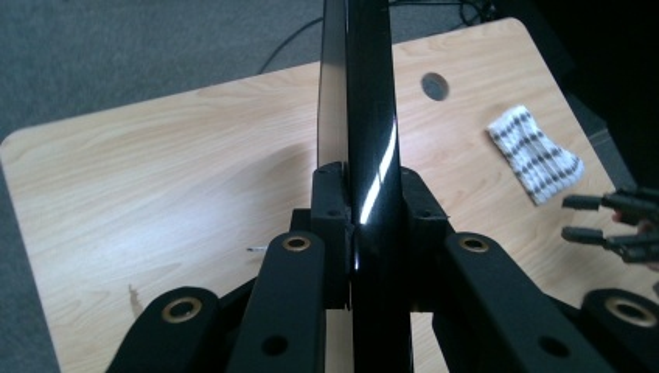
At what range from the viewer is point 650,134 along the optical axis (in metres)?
1.052

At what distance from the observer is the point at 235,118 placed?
42.5 cm

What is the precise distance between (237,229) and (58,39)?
107.6cm

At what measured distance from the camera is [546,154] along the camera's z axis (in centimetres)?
50.5

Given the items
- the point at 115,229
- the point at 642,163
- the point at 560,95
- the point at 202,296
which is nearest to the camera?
the point at 202,296

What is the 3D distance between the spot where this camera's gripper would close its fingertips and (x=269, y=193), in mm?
312

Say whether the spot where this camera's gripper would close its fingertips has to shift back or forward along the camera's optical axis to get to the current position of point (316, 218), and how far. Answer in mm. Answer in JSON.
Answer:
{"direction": "back", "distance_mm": 31}

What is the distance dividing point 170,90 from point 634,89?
4.727 ft

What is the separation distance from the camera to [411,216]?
0.080m

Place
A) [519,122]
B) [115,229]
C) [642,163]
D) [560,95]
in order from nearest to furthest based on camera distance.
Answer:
[115,229] → [519,122] → [560,95] → [642,163]

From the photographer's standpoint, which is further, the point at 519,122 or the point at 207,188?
the point at 519,122

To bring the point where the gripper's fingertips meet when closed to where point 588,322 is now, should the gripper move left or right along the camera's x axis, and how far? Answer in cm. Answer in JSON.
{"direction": "right", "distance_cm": 3.5}

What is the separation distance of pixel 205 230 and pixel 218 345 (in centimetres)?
34.5

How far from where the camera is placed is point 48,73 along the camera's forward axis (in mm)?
989

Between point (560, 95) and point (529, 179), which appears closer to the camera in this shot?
point (529, 179)

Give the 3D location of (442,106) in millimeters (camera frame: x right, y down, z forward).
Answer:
(174, -123, 518)

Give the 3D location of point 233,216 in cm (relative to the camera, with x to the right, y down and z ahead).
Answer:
(-11.1, 3.5, 39.5)

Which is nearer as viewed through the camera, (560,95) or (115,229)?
(115,229)

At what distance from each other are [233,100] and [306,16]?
1.035 m

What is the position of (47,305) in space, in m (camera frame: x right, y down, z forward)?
(-0.275, 0.116, 0.327)

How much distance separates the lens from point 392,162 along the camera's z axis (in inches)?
3.50

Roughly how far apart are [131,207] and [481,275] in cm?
39.1

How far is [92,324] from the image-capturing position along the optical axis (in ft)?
1.092

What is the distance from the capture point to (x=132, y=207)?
1.211 ft

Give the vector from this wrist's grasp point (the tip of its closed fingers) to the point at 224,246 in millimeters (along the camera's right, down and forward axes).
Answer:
(-129, 66, 272)

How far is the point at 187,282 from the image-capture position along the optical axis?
36.4 centimetres

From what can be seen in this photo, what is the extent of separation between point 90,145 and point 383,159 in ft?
1.317
